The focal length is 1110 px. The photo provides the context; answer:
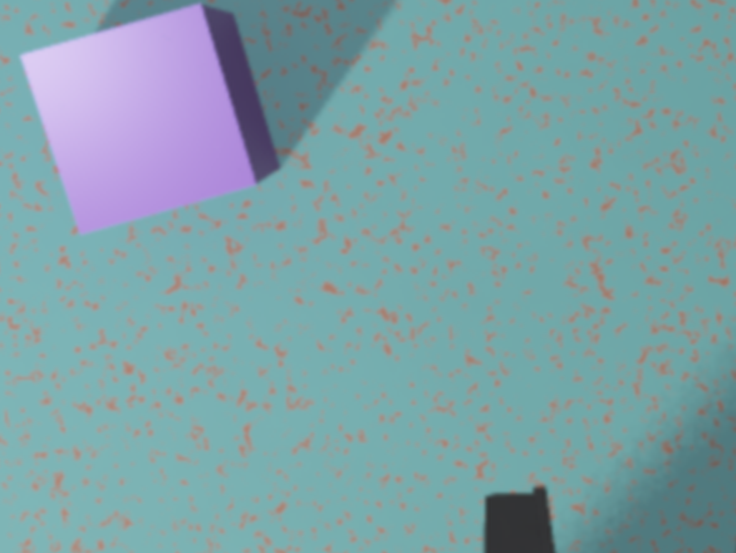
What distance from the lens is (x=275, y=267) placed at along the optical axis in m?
0.334

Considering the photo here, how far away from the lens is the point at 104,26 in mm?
324

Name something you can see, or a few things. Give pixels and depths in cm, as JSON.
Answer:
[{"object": "cube", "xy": [151, 116], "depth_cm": 28.1}]

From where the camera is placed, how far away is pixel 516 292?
331mm

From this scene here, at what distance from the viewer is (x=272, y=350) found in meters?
0.339

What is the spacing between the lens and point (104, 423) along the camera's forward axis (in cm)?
34.6

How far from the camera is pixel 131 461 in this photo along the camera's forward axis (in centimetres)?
34.8

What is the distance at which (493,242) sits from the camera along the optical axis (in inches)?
12.94
